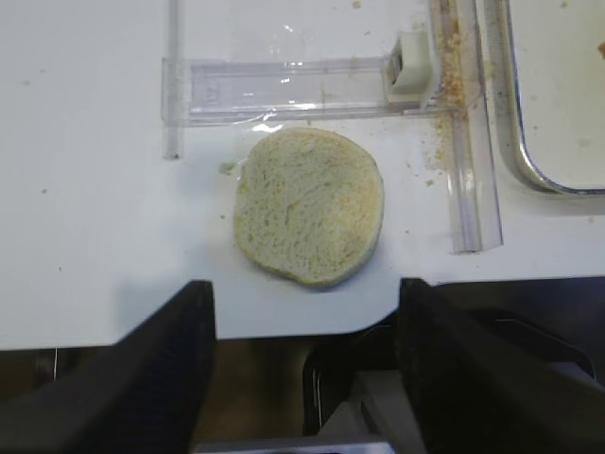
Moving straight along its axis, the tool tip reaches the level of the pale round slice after thirteen centimetres.
